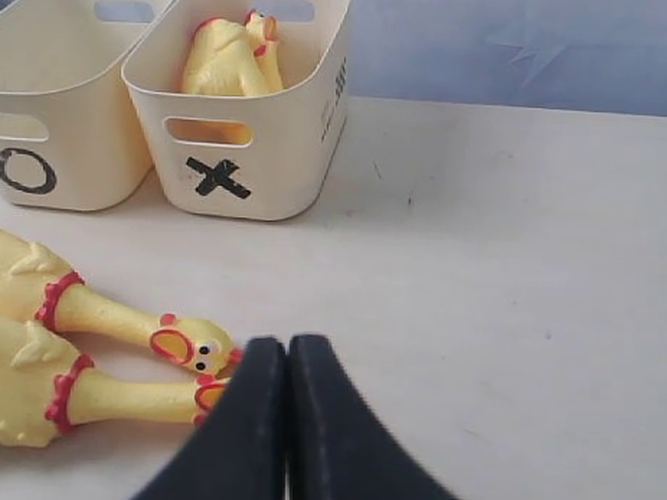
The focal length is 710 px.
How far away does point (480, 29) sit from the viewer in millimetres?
846

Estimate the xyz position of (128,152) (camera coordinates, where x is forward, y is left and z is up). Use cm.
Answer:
(66.8, 19.7, 9.4)

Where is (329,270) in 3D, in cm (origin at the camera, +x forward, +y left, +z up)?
(62.1, 0.4, -1.7)

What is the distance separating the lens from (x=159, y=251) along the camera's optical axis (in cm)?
64.6

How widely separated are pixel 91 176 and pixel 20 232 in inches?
3.64

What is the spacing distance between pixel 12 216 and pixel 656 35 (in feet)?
2.339

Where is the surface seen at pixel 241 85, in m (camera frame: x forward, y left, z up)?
(0.656, 0.087, 0.155)

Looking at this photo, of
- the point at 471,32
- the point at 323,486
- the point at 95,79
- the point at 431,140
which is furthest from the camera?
the point at 471,32

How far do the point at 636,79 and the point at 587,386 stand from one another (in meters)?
0.460

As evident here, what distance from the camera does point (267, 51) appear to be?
27.87 inches

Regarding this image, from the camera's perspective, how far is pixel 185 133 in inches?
24.26

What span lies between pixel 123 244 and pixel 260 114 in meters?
0.196

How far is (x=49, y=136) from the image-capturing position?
61.3 centimetres

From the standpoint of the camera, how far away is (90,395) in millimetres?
481

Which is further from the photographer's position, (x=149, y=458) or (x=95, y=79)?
(x=95, y=79)

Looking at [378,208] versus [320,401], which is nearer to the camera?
[320,401]

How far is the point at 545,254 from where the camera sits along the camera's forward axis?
0.626 m

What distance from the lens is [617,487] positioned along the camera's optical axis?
0.473 metres

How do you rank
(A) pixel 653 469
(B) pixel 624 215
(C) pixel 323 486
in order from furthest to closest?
1. (B) pixel 624 215
2. (A) pixel 653 469
3. (C) pixel 323 486

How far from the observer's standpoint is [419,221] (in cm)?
66.4

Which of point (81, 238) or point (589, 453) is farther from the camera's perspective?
point (81, 238)

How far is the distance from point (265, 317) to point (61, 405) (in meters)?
0.173

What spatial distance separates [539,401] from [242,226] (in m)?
0.300
